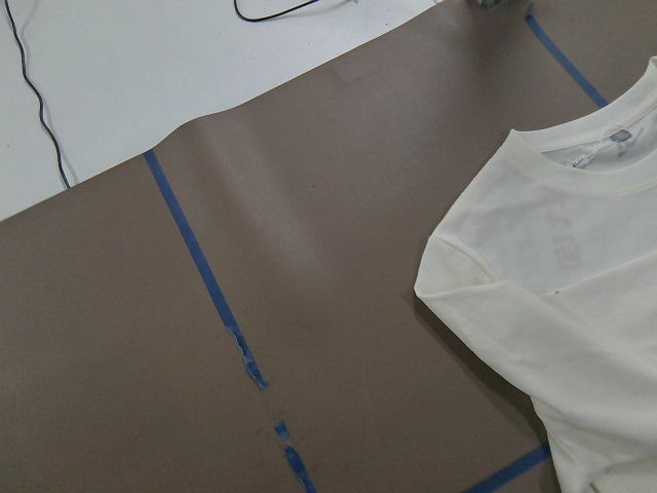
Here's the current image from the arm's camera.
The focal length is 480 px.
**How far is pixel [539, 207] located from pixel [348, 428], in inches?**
Straight line: 9.8in.

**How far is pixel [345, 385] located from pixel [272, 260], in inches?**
Straight line: 4.8in.

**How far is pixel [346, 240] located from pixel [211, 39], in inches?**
Straight line: 15.3in.

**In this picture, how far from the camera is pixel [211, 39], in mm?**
About 636mm.

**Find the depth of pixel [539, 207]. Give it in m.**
0.418m or so.

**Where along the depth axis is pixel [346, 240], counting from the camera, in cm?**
Roughly 42.0cm.

